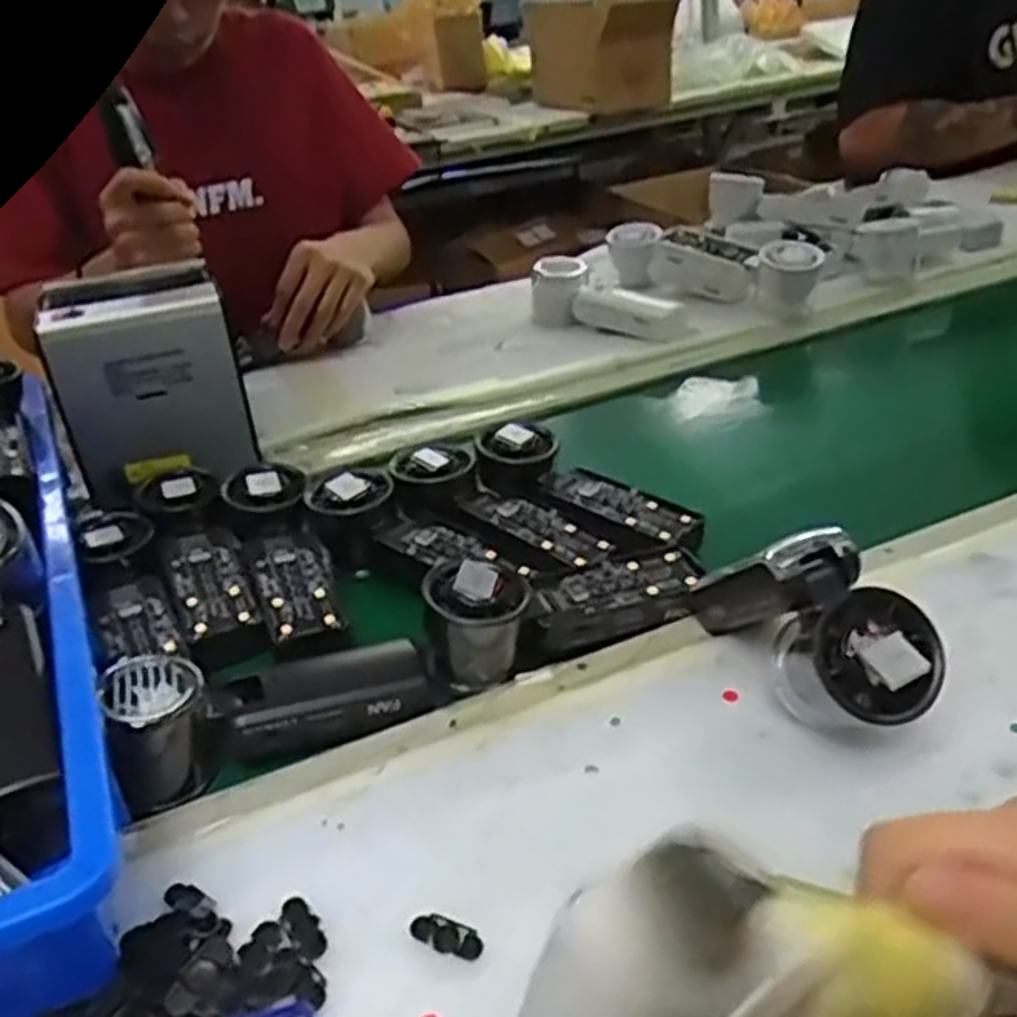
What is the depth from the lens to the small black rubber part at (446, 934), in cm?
35.8
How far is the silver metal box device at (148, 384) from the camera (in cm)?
67.0
